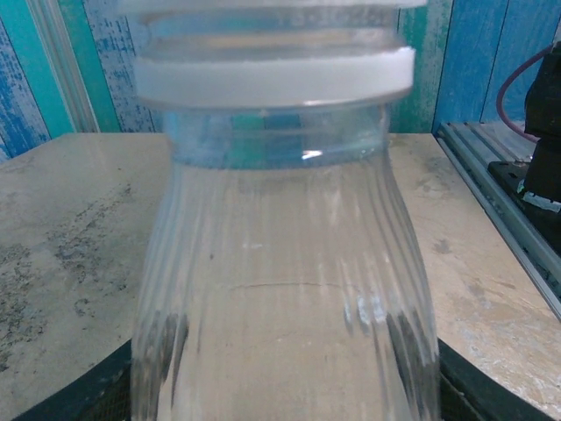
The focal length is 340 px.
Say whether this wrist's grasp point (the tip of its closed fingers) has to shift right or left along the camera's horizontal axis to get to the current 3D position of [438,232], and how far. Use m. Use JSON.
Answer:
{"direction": "right", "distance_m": 0.152}

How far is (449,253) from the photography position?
304 mm

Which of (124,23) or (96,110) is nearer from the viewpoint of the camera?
(124,23)

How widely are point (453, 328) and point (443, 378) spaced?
7.69 inches

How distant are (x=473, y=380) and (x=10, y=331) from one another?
1.012 ft

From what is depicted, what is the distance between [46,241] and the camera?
352 millimetres

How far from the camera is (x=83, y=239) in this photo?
352 mm

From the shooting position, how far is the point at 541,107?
309 mm

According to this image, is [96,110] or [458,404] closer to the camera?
[458,404]

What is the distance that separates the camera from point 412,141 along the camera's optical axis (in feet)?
1.825

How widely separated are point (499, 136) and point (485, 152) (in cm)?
8.3

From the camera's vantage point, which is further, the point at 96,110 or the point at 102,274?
the point at 96,110

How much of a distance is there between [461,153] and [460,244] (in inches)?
9.97

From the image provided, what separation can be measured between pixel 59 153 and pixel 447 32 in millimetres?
687

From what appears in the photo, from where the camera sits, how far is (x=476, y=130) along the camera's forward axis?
1.931 ft

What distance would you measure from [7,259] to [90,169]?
0.715ft

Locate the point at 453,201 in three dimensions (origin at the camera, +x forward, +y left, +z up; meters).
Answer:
(0.384, -0.193, 0.011)

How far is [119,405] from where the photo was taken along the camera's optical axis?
0.070 m

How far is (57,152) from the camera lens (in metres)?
0.596

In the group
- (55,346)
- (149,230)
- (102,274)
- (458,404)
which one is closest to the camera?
(458,404)

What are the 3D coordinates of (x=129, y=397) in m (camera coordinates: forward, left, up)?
(0.074, 0.033, -0.041)

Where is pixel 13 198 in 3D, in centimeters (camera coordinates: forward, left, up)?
(44.4, 35.3, 1.6)

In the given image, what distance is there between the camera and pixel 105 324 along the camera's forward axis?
25.2cm

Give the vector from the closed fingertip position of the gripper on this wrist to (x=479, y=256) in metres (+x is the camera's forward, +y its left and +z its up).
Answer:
(0.203, -0.173, -0.007)

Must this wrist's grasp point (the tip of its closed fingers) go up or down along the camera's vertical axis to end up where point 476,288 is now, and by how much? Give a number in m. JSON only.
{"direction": "down", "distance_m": 0.028}

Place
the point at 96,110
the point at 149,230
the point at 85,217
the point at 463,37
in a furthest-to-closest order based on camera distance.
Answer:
the point at 96,110 > the point at 463,37 > the point at 85,217 > the point at 149,230

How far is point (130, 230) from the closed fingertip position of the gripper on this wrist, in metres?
0.315
